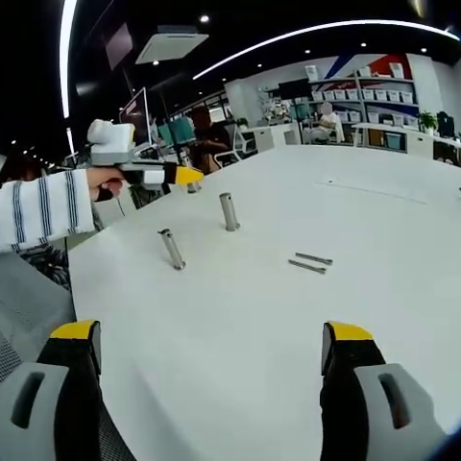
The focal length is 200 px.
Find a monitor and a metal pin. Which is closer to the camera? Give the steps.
Monitor: at (133, 114), depth ≈ 72.2 cm
Metal pin: at (231, 225), depth ≈ 35.0 cm
Depths: 35.0 < 72.2
Answer: metal pin
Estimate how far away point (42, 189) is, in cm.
23.7
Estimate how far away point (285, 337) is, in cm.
15.8
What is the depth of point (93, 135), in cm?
24.2
